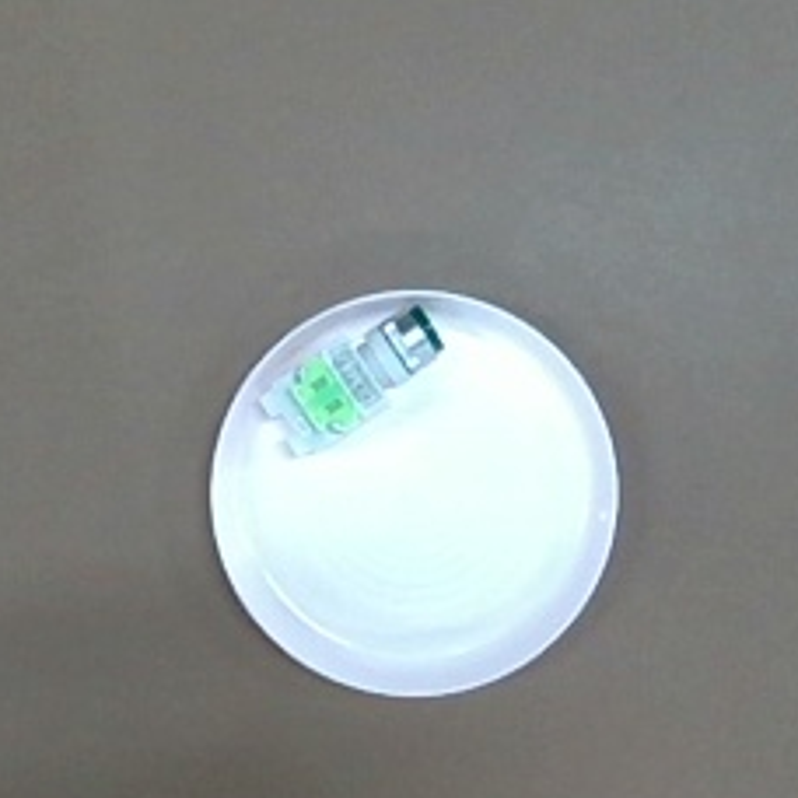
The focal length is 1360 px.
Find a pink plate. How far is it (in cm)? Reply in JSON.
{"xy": [425, 544], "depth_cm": 63.2}
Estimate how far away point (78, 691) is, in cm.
64.7
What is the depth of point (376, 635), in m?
0.64
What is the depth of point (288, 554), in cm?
63.4
